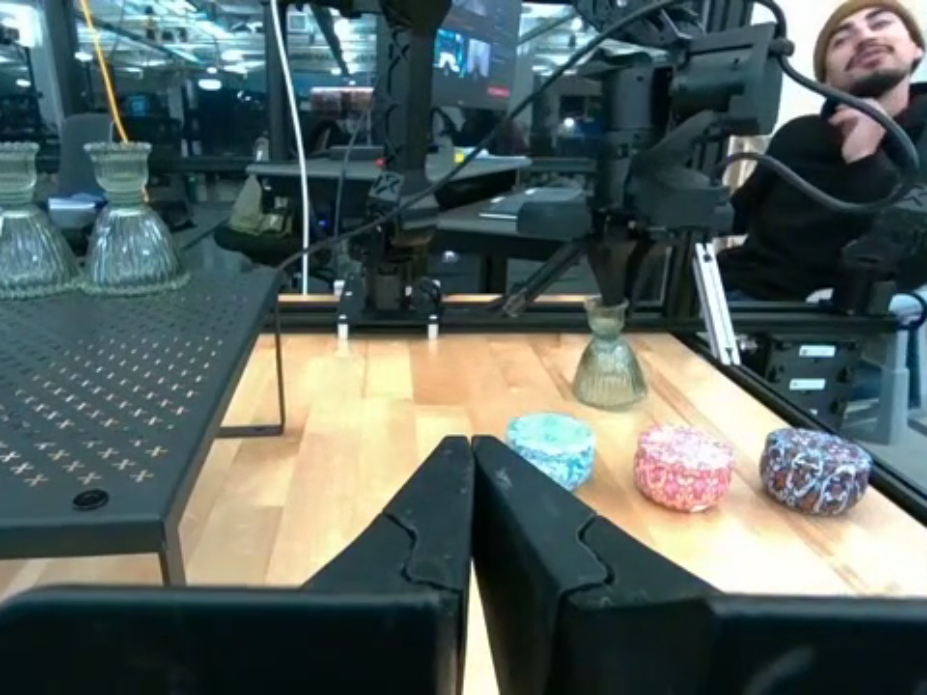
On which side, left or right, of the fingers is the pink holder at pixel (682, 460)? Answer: right
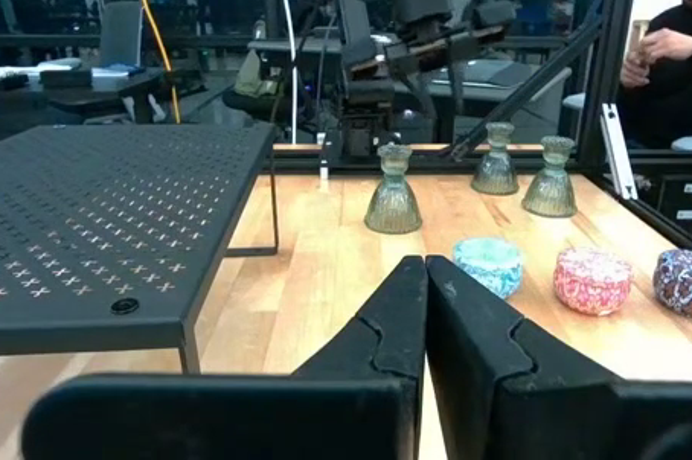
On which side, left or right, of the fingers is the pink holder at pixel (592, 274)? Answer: right
